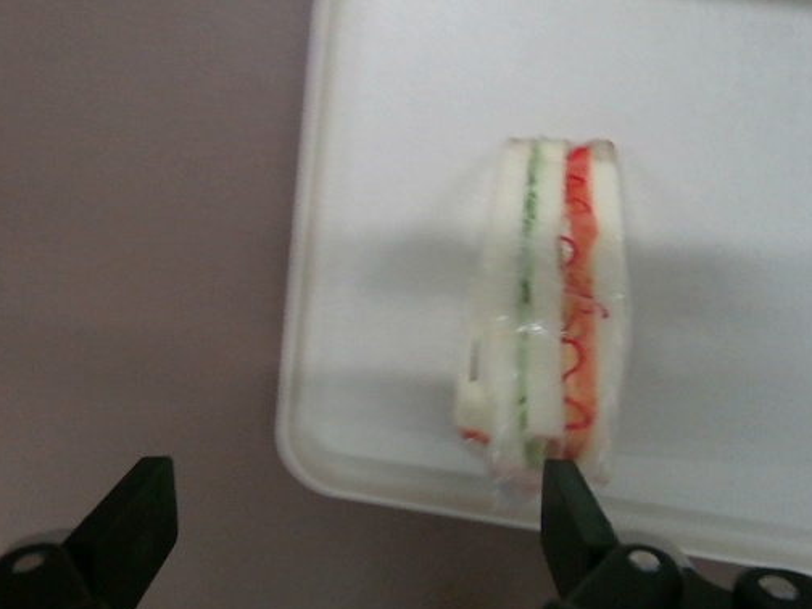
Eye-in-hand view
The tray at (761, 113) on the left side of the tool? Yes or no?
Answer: No.
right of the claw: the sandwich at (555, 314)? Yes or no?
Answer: Yes.
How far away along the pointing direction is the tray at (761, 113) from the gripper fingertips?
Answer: Roughly 12.9 centimetres.
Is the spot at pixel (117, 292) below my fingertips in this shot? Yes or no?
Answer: No.
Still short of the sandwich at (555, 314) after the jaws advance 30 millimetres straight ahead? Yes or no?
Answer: Yes.
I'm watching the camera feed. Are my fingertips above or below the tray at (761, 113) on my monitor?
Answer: Below.
